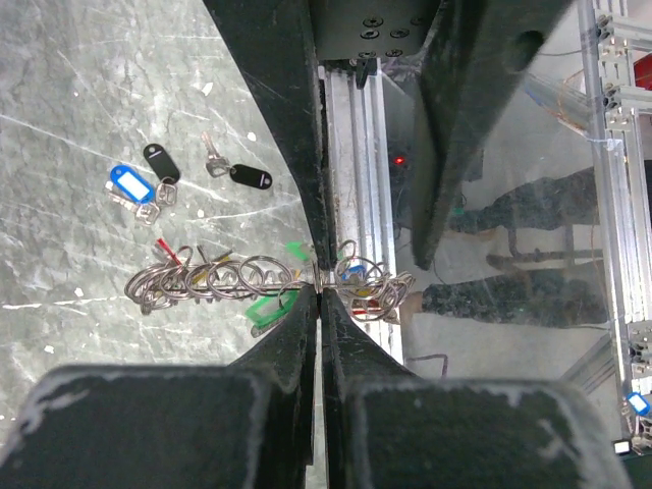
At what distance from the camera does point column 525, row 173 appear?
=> 0.613 metres or so.
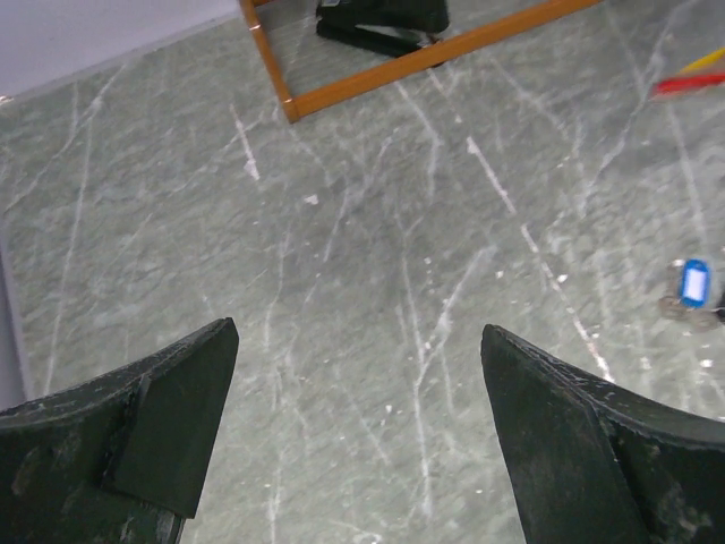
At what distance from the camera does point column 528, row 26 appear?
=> 0.499 metres or so.
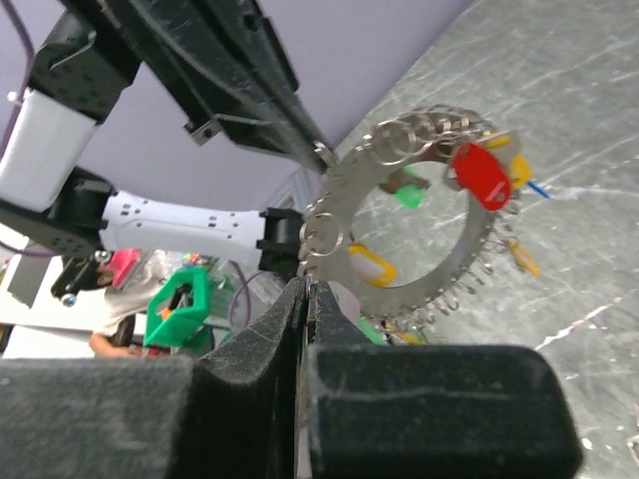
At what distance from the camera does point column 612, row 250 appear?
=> 0.362 metres or so.
